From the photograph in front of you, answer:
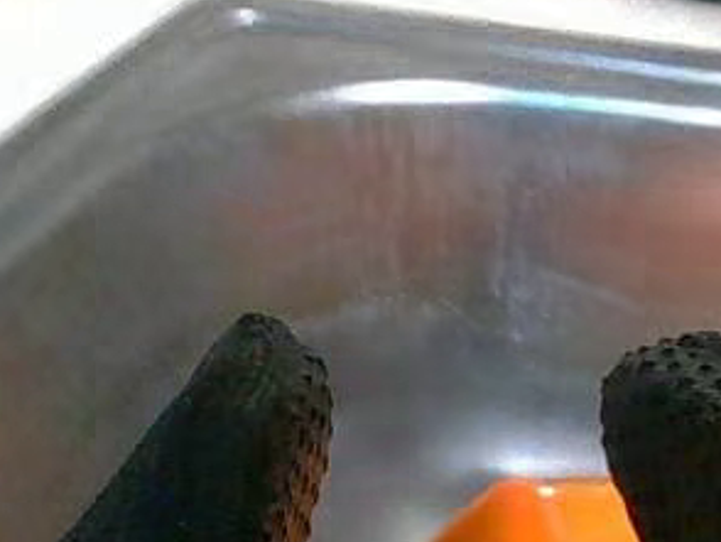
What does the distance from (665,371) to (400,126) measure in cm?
24.4

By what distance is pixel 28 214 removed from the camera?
280mm

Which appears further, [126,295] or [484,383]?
[484,383]

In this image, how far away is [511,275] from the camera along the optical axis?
1.155 feet

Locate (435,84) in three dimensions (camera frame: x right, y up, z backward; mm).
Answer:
(25, 61, -326)

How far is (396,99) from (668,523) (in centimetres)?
25.6

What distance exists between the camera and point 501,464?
1.266 ft

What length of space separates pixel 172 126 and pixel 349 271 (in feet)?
0.26

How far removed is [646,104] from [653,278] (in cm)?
6.2

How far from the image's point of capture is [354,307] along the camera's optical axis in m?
0.36

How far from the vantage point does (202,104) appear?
323 mm

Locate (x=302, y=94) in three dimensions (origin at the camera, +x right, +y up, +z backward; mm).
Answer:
(-19, 58, -328)

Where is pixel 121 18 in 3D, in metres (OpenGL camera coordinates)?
(-0.091, 0.096, -0.380)

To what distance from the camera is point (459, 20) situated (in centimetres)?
35.2

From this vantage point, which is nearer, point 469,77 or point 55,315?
point 55,315

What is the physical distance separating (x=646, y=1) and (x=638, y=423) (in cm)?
30.2

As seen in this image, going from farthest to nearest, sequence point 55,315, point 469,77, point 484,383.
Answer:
1. point 484,383
2. point 469,77
3. point 55,315

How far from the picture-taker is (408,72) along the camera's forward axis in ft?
1.08

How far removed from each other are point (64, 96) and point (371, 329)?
0.438 ft

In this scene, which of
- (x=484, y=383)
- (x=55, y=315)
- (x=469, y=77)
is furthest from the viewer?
(x=484, y=383)

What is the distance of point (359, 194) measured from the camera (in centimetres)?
33.8

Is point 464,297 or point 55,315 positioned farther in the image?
point 464,297

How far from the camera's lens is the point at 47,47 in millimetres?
365
